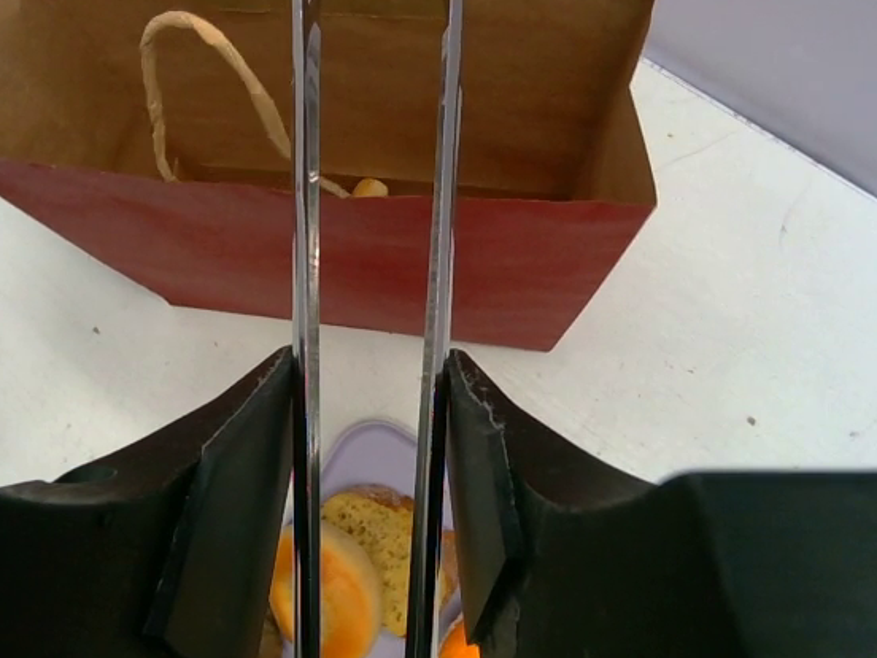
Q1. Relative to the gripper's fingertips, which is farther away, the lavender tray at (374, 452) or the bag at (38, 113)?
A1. The lavender tray

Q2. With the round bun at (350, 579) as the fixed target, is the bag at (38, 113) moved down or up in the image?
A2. Down

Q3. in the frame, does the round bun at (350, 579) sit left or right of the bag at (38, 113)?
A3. Right

